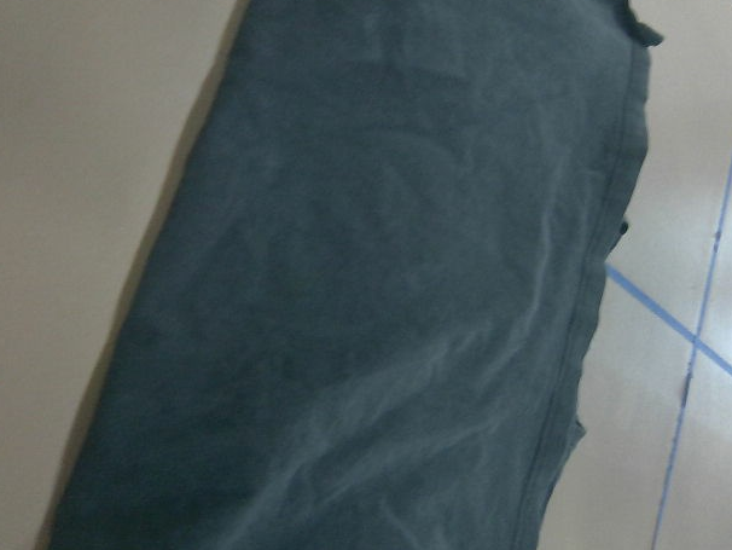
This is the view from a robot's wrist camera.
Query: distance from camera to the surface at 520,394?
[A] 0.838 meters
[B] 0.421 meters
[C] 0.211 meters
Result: [B] 0.421 meters
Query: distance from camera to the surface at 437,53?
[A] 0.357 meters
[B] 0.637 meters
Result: [A] 0.357 meters
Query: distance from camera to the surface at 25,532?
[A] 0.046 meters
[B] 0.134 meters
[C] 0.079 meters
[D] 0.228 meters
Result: [D] 0.228 meters
